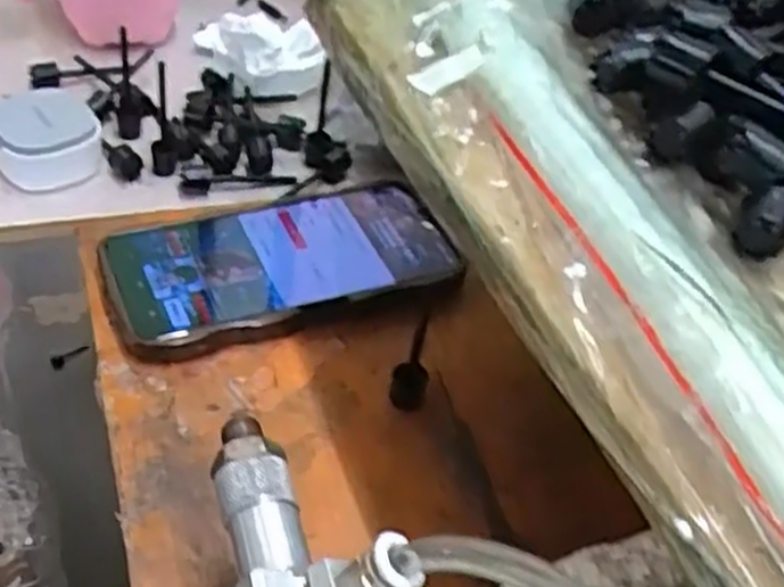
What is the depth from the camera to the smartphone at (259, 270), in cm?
42.5
